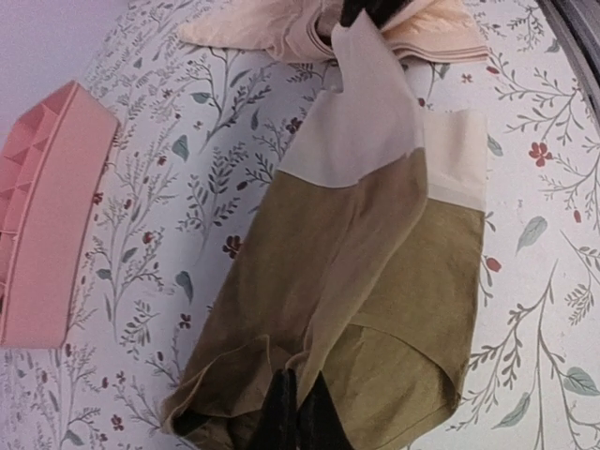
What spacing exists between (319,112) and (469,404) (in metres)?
0.220

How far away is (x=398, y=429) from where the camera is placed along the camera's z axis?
15.0 cm

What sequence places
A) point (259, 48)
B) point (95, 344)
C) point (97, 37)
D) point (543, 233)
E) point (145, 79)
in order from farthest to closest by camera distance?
point (97, 37)
point (145, 79)
point (259, 48)
point (95, 344)
point (543, 233)

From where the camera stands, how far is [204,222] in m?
0.245

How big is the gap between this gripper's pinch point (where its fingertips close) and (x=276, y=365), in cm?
8.9

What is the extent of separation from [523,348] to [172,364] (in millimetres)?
239

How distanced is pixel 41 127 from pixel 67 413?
35.5cm

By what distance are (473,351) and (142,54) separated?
0.521 meters

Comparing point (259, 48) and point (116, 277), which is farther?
point (259, 48)

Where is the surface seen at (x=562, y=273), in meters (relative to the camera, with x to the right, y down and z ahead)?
(0.159, 0.032, 0.144)

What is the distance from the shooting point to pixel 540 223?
0.520 feet

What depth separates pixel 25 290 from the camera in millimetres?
222

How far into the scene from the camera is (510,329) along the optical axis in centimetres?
14.8

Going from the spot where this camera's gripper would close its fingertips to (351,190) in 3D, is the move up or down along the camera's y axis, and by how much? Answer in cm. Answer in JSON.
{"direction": "up", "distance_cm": 7.1}

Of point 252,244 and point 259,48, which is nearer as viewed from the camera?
point 252,244

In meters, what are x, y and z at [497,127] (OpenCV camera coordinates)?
(0.139, -0.064, 0.187)

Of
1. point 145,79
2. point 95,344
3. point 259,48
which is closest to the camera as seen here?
point 95,344

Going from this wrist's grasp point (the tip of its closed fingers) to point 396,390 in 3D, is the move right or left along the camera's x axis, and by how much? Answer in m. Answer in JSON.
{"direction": "right", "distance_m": 0.056}

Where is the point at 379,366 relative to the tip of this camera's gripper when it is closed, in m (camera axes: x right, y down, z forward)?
(0.047, 0.032, 0.073)

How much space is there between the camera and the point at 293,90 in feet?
0.847

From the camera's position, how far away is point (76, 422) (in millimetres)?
230

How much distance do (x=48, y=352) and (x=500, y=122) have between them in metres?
0.496

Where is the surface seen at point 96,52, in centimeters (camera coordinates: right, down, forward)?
(-40.7, -34.0, 49.6)

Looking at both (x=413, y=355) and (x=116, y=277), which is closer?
(x=413, y=355)

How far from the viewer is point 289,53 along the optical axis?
261 mm

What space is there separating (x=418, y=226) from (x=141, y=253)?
0.744ft

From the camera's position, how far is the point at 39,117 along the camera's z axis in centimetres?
34.1
